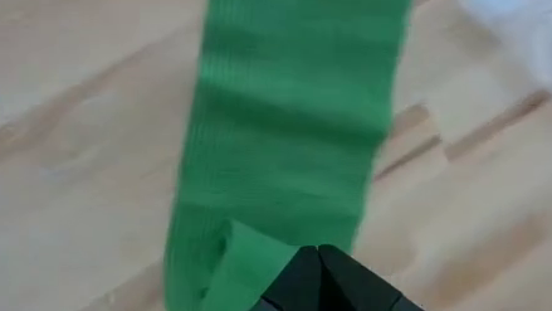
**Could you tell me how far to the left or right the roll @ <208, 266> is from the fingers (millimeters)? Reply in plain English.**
The sideways correction needed to align the end effector with the roll @ <208, 266> is 48 mm left.

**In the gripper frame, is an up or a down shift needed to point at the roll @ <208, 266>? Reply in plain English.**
In the tool frame, pointing straight at the roll @ <208, 266> requires the gripper to move down.

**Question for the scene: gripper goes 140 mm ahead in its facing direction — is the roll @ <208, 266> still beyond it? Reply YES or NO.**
NO

